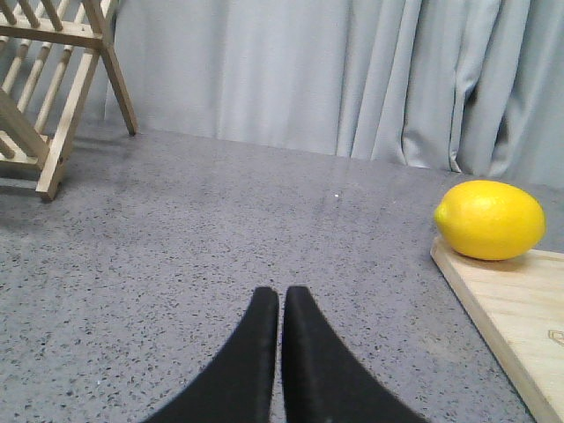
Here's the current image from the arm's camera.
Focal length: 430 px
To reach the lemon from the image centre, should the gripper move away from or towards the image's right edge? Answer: Towards.
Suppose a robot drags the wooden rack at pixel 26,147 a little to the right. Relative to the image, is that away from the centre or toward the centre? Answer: Toward the centre.
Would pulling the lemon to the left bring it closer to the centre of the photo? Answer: Yes.
